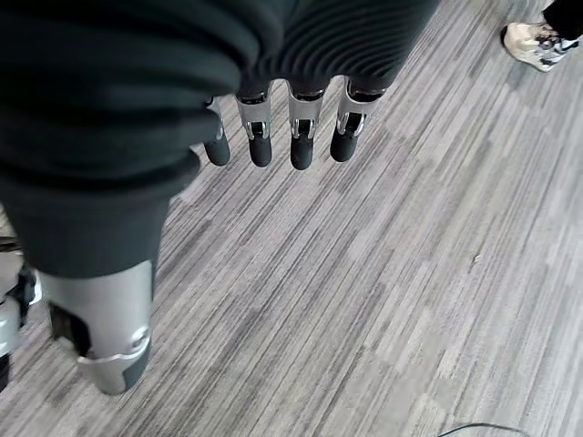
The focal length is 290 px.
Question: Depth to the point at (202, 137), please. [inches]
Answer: 2.7 inches

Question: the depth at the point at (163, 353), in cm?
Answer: 47.5 centimetres

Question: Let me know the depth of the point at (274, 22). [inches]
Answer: 2.5 inches

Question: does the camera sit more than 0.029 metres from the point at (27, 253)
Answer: Yes

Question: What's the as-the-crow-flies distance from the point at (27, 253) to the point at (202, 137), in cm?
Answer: 4.4 centimetres

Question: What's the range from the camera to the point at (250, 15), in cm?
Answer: 5.9 centimetres

